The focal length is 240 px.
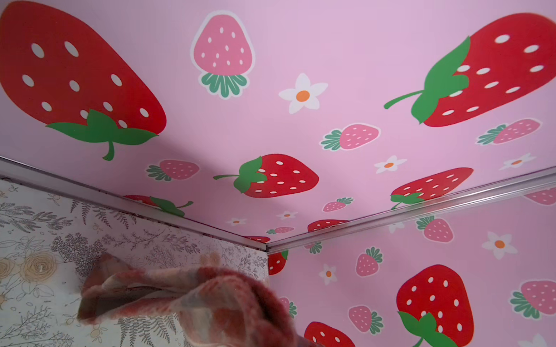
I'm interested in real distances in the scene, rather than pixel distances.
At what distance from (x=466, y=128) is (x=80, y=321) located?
70.1cm

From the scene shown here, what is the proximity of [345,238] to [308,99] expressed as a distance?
0.58 m

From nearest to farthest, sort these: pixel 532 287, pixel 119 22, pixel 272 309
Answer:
pixel 272 309, pixel 119 22, pixel 532 287

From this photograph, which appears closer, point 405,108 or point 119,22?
point 119,22

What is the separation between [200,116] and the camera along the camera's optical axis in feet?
1.14

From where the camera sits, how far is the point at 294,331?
79 millimetres

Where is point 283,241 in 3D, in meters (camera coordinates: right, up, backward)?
(0.020, -0.241, -0.882)

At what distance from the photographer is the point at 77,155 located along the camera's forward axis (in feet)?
1.25

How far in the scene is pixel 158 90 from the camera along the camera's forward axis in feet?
0.99

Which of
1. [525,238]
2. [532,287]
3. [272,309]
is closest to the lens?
[272,309]

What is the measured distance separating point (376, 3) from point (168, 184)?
0.43 meters

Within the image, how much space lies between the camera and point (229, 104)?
1.090 feet

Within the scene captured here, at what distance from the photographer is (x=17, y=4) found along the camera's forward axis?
215 mm

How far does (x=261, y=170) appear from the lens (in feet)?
1.57

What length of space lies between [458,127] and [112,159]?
586mm

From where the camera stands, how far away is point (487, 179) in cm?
60.4

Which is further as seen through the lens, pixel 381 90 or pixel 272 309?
pixel 381 90

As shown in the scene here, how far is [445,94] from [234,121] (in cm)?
30.7

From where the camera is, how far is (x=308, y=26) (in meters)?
0.26

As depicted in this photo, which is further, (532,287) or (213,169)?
(532,287)

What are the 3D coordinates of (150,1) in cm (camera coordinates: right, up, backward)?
(-11.6, 14.5, -22.6)

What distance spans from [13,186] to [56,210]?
0.06 m

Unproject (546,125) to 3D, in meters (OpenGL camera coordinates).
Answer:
(0.475, 0.078, -0.435)
